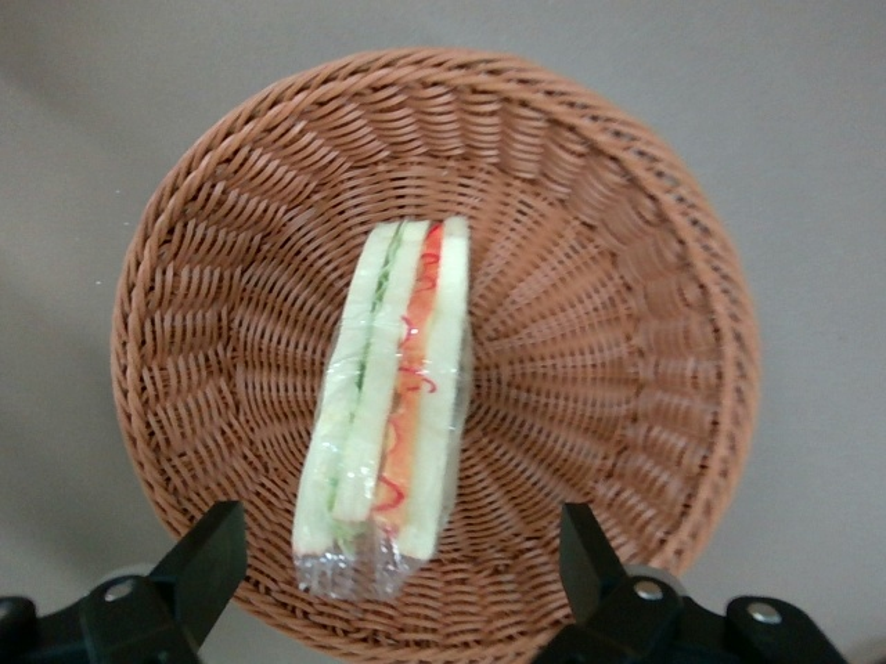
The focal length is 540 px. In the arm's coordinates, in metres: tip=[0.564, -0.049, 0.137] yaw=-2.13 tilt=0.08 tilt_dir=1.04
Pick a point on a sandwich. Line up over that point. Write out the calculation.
Sandwich: at (395, 415)
Spot straight below the gripper: (415, 484)
Offset right in the image ≈ -0.009 m
Offset up in the image ≈ 0.019 m
Image right, in the arm's axes = (cos(yaw), sin(yaw)) = (cos(-2.13), sin(-2.13)) = (-0.531, -0.848)
Image up, in the arm's axes = (-sin(yaw), cos(yaw)) = (0.848, -0.531)
Move = offset right × image right + offset up × image up = -0.009 × (-0.531, -0.848) + 0.019 × (0.848, -0.531) = (0.021, -0.002) m
Target = tip + move = (0.564, -0.049) + (0.021, -0.002) = (0.585, -0.051) m
Length of the move = √(0.021² + (-0.002)²) = 0.021 m
Lined up already (within 0.02 m)? 0.021 ≥ 0.02, so no
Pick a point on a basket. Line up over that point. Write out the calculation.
Basket: at (623, 347)
Spot straight below the gripper: (415, 484)
Offset right in the image ≈ 0.092 m
Offset up in the image ≈ 0.028 m
Image right, in the arm's axes = (cos(yaw), sin(yaw)) = (cos(-2.13), sin(-2.13)) = (-0.531, -0.848)
Image up, in the arm's axes = (-sin(yaw), cos(yaw)) = (0.848, -0.531)
Move = offset right × image right + offset up × image up = 0.092 × (-0.531, -0.848) + 0.028 × (0.848, -0.531) = (-0.025, -0.093) m
Target = tip + move = (0.564, -0.049) + (-0.025, -0.093) = (0.539, -0.142) m
Length of the move = √((-0.025)² + (-0.093)²) = 0.096 m
Lined up already (within 0.02 m)? 0.096 ≥ 0.02, so no
